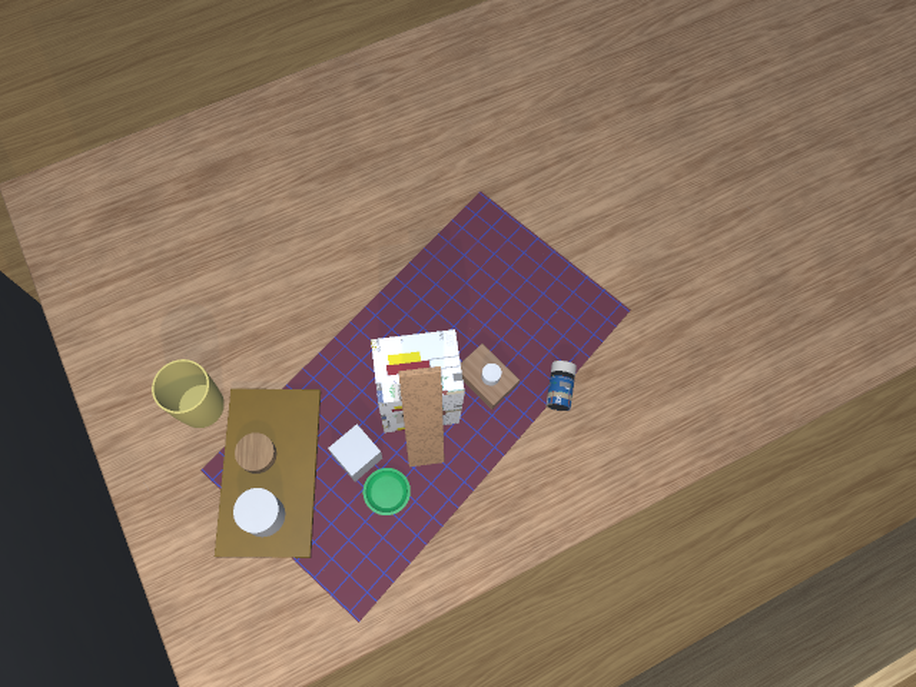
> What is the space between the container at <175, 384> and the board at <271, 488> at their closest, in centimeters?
0.9
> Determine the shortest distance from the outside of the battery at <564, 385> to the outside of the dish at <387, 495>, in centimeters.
20.9
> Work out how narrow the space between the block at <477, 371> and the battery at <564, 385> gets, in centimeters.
4.0
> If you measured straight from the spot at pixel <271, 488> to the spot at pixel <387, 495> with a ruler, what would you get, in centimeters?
14.9
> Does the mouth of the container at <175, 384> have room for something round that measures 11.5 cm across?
no
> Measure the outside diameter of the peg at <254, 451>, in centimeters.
4.9
